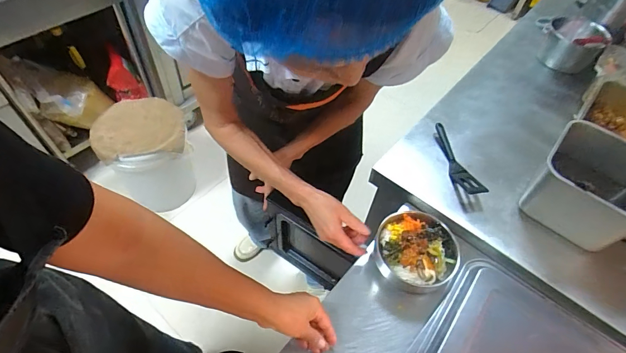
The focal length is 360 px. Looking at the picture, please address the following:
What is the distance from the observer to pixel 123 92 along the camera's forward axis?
1537 millimetres

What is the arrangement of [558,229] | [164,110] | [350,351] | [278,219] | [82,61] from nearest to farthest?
1. [350,351]
2. [558,229]
3. [278,219]
4. [164,110]
5. [82,61]

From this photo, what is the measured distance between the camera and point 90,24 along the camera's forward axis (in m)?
1.36

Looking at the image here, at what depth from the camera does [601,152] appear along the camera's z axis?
0.66 metres

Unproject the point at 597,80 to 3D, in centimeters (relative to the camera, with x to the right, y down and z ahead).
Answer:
(63.8, -21.5, 79.7)

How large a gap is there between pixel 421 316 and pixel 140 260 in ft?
1.41

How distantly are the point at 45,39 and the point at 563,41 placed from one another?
1.84 meters

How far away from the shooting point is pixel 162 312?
1.21 meters

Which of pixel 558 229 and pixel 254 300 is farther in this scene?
pixel 558 229

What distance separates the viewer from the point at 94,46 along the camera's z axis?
1425 millimetres

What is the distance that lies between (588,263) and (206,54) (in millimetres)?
729

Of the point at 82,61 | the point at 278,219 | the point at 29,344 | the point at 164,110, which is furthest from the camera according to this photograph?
the point at 82,61

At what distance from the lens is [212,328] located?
1223 millimetres

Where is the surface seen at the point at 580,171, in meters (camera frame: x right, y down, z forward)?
(0.514, -0.009, 0.683)

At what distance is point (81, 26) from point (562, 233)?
1686 mm

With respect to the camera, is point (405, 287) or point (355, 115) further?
point (355, 115)

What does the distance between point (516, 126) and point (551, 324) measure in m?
0.45

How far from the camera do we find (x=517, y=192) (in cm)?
70.8

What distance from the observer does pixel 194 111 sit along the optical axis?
1.71 metres

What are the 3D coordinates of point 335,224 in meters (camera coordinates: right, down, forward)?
(0.037, 0.079, 0.591)

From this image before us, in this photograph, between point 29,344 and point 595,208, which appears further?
point 595,208

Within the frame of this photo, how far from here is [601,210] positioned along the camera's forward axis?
0.56 meters

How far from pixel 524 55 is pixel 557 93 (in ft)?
0.47
